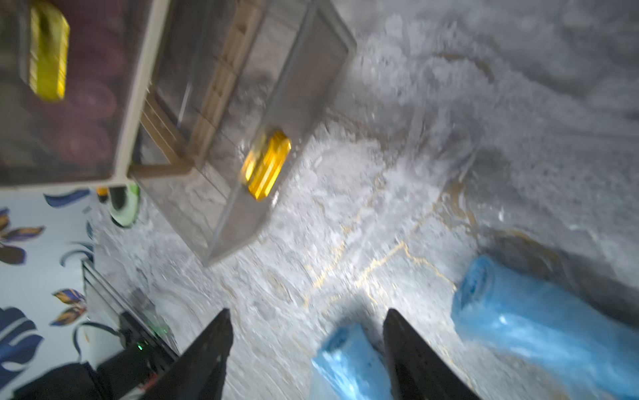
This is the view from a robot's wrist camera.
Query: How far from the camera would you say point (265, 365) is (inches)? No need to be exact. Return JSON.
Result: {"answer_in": 10}
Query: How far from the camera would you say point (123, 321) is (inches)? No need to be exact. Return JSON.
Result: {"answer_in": 17}
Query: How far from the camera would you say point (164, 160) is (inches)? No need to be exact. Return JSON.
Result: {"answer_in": 12}
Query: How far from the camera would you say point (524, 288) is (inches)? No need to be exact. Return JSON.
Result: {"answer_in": 5}
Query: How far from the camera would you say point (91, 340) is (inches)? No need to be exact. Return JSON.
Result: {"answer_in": 22}
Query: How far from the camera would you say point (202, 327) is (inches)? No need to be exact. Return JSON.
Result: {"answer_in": 12}
